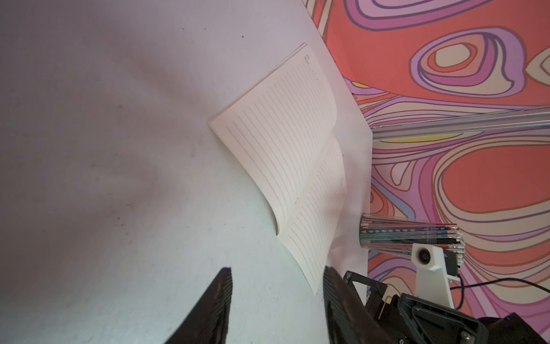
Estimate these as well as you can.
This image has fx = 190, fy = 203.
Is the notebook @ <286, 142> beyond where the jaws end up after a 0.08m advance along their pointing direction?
yes

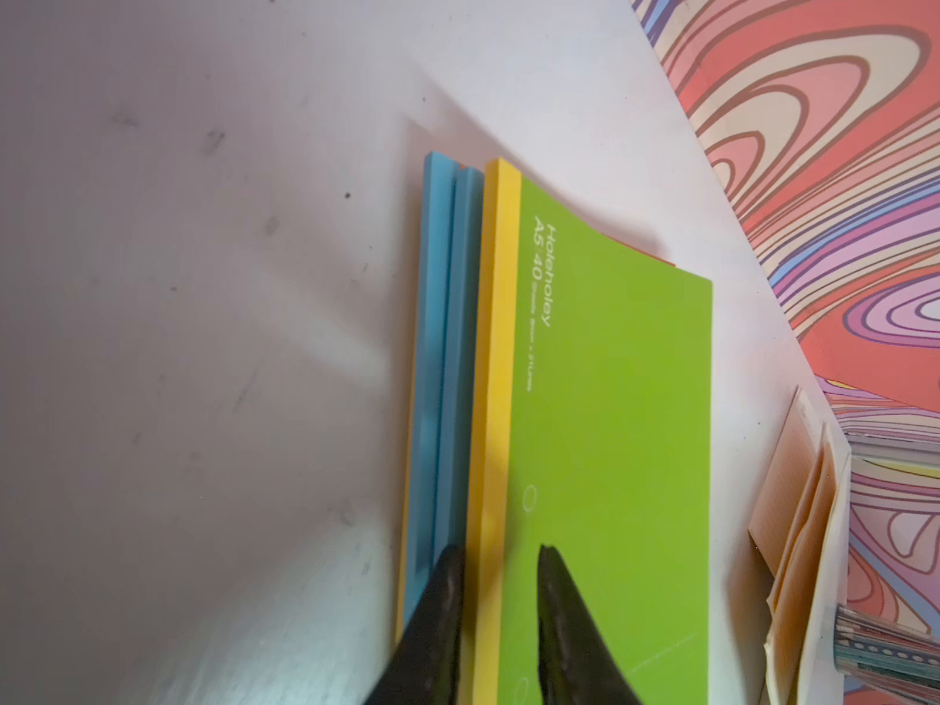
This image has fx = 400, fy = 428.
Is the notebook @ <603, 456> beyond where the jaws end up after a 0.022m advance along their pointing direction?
yes

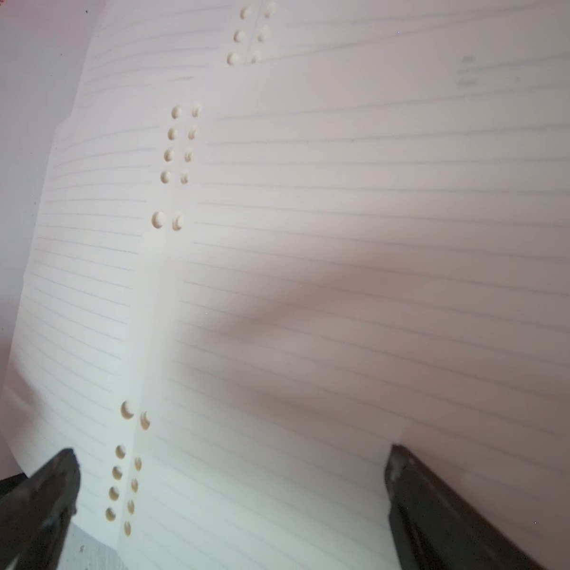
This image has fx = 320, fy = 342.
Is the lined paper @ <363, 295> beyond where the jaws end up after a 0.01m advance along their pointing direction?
yes

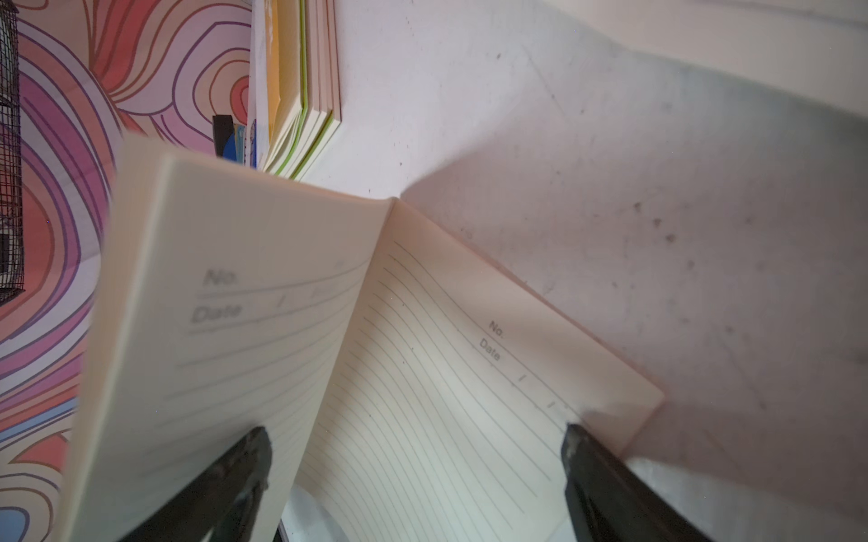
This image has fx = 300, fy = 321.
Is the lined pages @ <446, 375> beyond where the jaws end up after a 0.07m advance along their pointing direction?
no

